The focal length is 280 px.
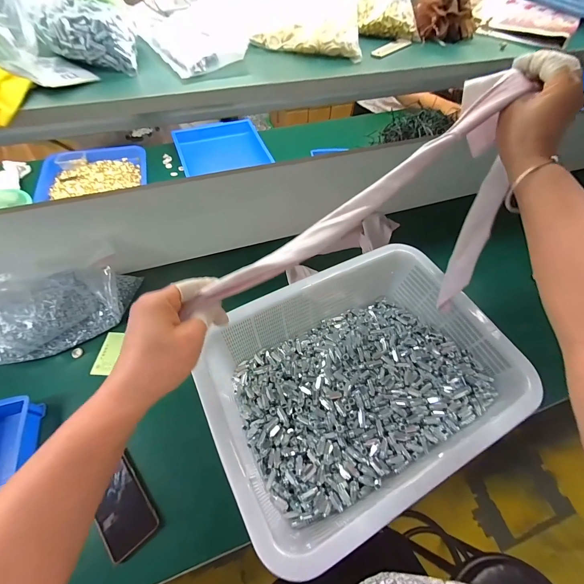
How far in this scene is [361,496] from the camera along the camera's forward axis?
0.403m

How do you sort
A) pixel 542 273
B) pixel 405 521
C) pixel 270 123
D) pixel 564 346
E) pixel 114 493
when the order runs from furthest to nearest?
1. pixel 270 123
2. pixel 405 521
3. pixel 114 493
4. pixel 542 273
5. pixel 564 346

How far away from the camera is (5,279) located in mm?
533

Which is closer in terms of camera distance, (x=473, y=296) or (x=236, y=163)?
(x=473, y=296)

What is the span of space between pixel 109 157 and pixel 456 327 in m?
1.169

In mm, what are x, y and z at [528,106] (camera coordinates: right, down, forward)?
(248, -194, 294)

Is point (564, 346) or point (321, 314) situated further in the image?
point (321, 314)

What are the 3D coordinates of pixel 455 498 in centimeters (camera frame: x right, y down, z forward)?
(66.4, 83.5, 111.6)

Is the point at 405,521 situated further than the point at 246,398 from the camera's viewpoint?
Yes

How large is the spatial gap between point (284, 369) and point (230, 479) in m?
0.215

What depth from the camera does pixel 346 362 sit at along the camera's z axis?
53.4 cm

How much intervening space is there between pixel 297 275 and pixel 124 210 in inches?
17.44

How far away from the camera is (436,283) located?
0.547m

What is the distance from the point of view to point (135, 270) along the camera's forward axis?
2.383ft

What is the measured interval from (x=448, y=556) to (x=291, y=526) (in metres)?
1.011

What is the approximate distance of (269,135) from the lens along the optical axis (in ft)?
3.877

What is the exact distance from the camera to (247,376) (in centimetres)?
54.4

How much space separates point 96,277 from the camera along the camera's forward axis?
24.34 inches

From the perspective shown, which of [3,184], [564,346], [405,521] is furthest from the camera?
[405,521]

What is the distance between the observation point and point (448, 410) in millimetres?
463

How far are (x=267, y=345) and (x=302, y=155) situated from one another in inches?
36.83

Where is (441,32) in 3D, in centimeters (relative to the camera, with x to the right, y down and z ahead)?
(23.2, -39.9, 43.7)

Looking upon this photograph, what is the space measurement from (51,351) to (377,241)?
2.657ft
